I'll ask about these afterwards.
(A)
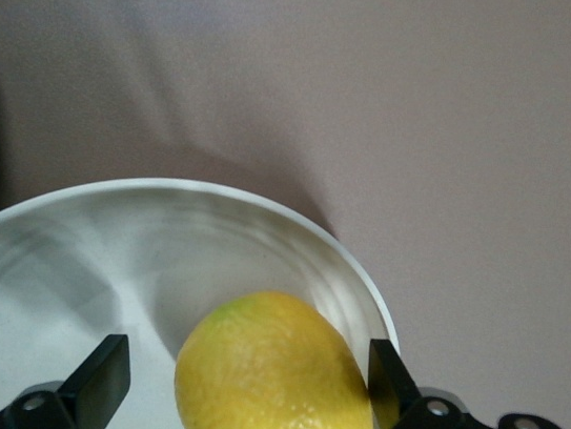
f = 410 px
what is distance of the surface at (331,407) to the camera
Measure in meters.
0.125 m

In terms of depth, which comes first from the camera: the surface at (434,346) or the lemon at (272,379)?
the lemon at (272,379)

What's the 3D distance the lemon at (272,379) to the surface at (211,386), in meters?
0.020 m

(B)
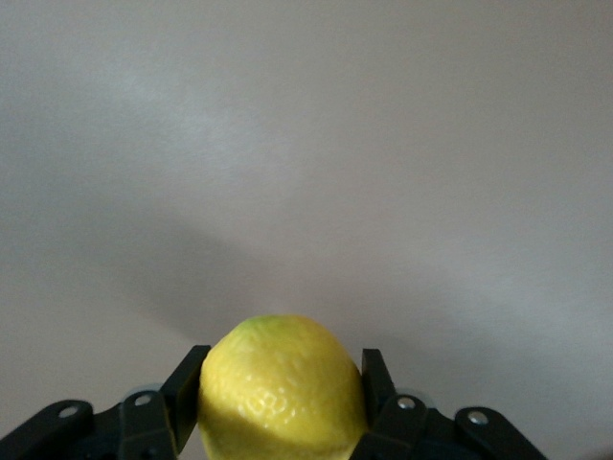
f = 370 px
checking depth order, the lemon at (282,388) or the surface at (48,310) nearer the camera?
the lemon at (282,388)

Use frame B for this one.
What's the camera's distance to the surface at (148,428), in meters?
0.095 m

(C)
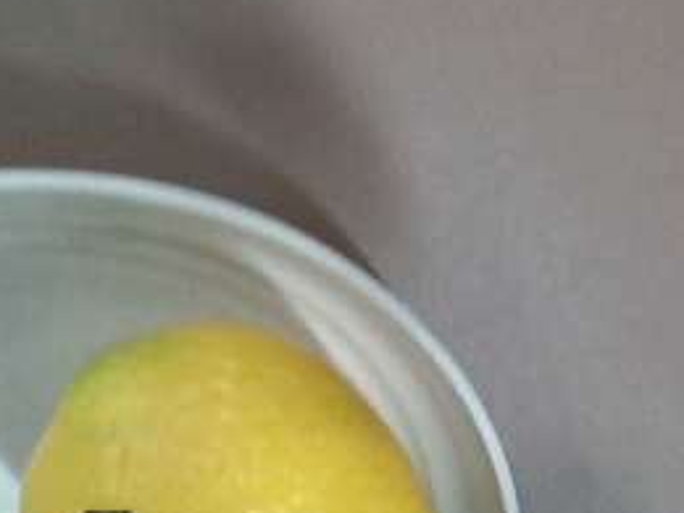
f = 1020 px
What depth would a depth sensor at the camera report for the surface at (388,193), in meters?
0.216 m

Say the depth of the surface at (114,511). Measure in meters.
0.156 m

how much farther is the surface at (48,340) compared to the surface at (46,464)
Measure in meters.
0.029 m

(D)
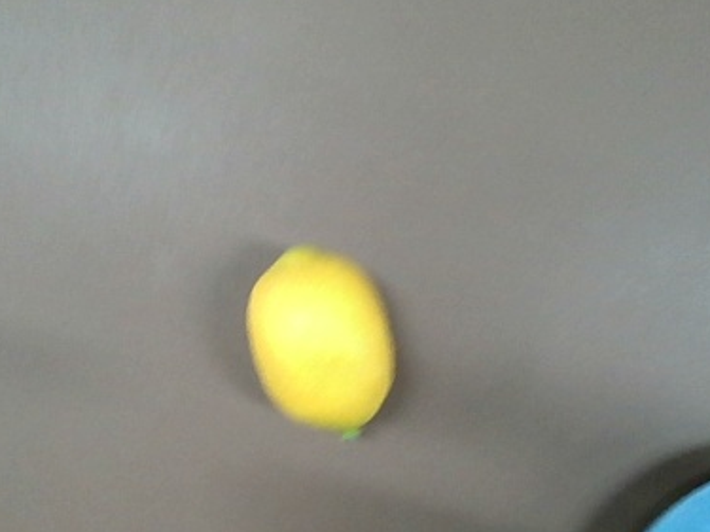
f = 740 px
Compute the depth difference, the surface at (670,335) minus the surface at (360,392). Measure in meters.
0.054 m

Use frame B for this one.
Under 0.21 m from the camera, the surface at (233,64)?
no

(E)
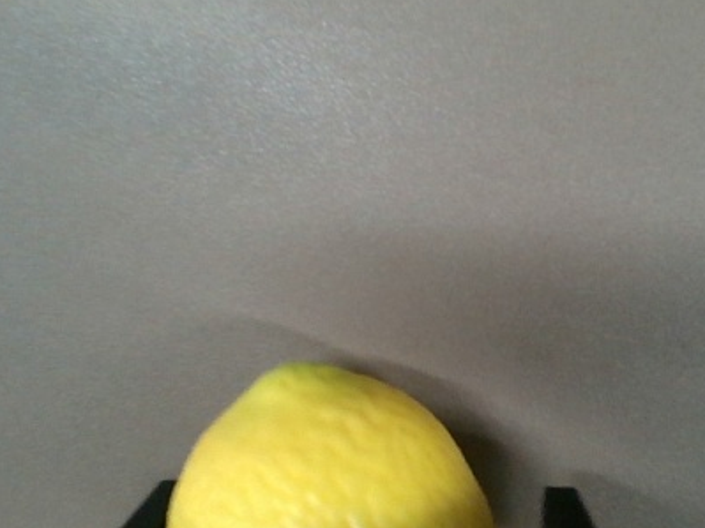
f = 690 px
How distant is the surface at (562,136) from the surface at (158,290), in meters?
0.099 m

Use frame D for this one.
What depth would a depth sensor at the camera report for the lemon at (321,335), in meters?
0.317 m

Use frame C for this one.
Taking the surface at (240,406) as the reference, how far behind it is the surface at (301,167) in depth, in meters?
0.042 m

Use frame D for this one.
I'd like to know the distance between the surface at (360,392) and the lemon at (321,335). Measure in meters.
0.032 m

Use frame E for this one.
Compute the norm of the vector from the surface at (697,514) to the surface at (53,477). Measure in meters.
0.155 m

